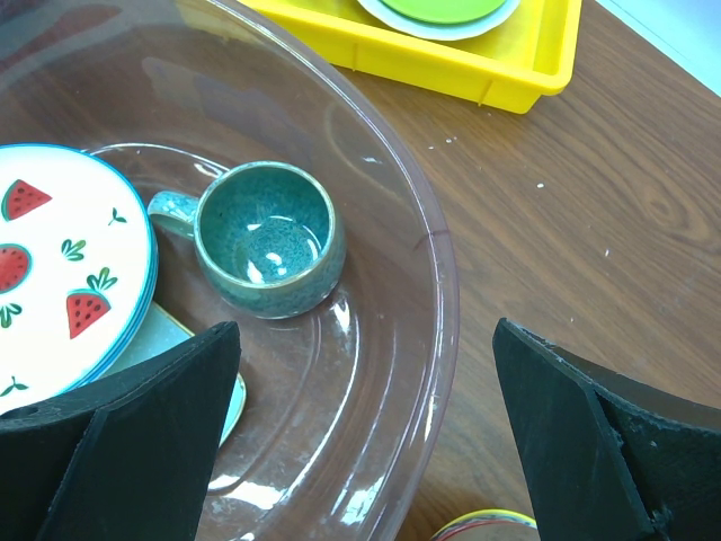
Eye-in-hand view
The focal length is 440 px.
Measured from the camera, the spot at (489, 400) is 35.9 cm away.
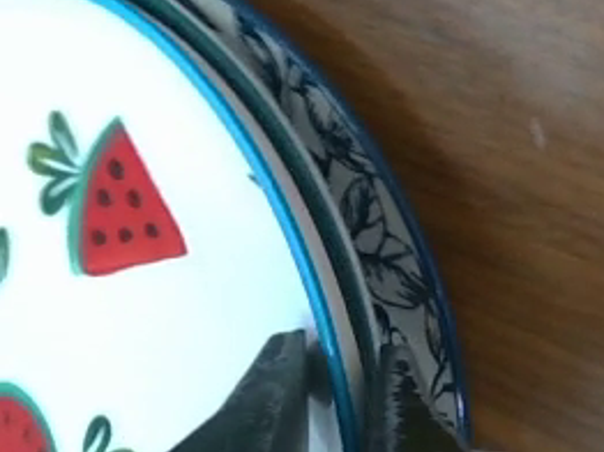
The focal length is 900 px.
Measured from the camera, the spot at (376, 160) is 16.9 cm away.
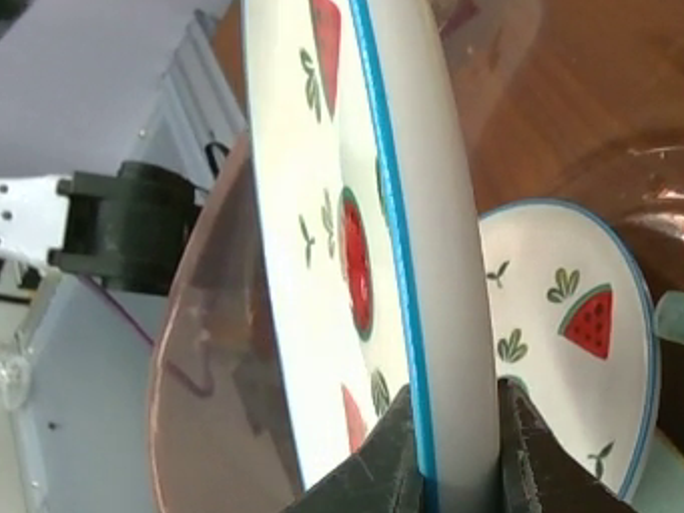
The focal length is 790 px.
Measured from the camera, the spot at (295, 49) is 22.8 cm away.
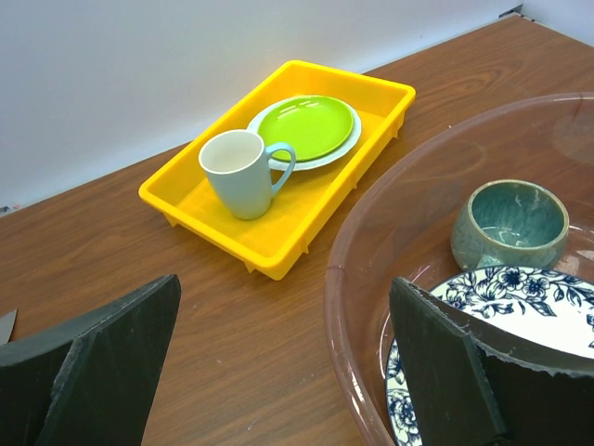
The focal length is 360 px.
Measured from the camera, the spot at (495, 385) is 6.9 cm away.
